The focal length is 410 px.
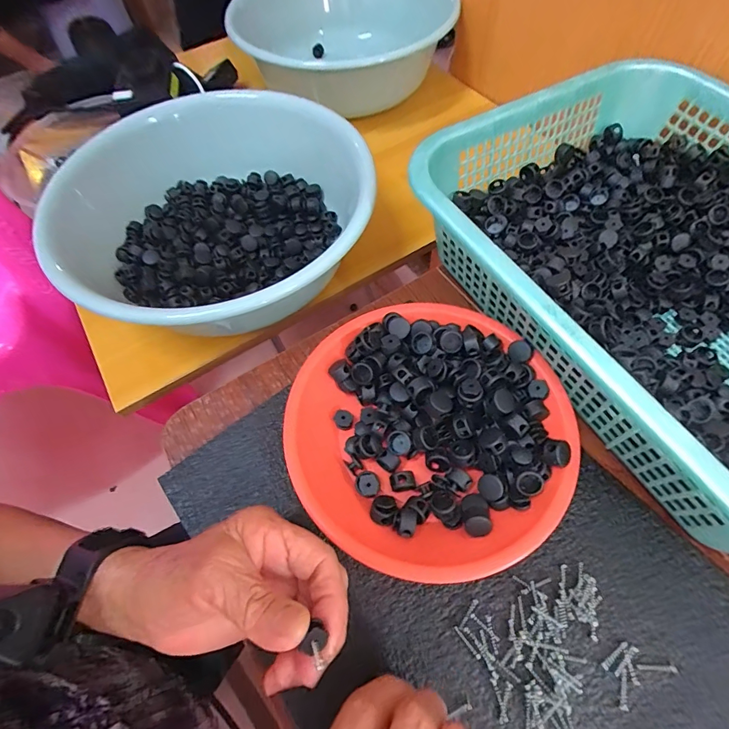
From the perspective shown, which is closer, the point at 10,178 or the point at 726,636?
the point at 726,636

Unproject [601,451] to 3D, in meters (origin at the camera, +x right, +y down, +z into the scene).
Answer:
(0.175, 0.064, 0.304)

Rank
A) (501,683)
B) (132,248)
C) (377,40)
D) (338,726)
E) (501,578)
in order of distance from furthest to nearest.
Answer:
(377,40) → (132,248) → (501,578) → (501,683) → (338,726)

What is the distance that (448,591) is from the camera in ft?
0.85

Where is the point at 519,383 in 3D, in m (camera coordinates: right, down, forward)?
(0.110, 0.014, 0.292)

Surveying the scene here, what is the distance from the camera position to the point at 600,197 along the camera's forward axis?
0.41 metres

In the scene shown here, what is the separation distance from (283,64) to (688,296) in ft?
1.64

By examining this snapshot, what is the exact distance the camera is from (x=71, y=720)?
260 mm

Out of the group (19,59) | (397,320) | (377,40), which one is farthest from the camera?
(19,59)

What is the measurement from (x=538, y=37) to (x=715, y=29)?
208 mm

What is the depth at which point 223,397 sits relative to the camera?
0.34 metres

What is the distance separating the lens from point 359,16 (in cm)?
62.2

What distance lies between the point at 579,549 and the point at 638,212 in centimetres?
30.4

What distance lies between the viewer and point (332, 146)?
44.7cm

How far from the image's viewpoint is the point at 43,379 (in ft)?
1.83

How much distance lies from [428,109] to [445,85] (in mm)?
44

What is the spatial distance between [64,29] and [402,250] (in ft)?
5.03

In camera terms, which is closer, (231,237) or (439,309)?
(439,309)

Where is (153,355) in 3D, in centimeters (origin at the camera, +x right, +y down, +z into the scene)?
(-20.1, -0.8, 39.3)

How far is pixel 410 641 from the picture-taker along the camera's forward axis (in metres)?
0.25

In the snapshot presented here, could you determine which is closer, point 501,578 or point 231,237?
point 501,578

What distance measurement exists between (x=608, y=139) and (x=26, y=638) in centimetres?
58.0

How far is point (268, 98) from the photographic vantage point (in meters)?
0.44
